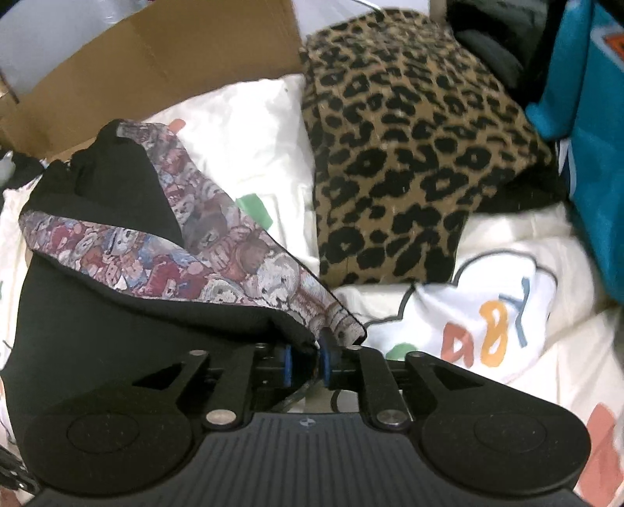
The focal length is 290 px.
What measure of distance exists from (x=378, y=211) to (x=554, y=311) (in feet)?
0.53

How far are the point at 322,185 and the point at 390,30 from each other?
0.25 metres

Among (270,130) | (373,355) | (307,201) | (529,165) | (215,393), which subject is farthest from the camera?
(270,130)

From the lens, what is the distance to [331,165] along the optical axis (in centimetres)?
20.6

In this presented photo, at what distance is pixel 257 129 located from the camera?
30.8 cm

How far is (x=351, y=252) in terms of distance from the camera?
0.19m

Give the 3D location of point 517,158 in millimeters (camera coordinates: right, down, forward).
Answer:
(154, -79, 162)

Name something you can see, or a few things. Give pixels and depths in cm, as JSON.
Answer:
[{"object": "folded leopard-print garment", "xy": [410, 156], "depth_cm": 18.7}, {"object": "cardboard box", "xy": [156, 66], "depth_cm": 35.8}]

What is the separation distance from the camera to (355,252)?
18.5 centimetres

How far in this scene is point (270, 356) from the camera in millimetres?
95

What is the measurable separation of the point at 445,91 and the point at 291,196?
0.541 feet

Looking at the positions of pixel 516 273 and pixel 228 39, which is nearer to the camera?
pixel 516 273

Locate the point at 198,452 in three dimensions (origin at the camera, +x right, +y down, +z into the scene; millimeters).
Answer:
(-22, 36, 45)

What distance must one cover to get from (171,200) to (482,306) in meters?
0.29

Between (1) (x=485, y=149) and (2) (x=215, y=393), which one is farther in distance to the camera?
(1) (x=485, y=149)

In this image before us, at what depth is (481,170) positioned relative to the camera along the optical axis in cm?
17.1

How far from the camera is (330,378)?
0.290 feet

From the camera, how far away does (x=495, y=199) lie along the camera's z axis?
0.19 m
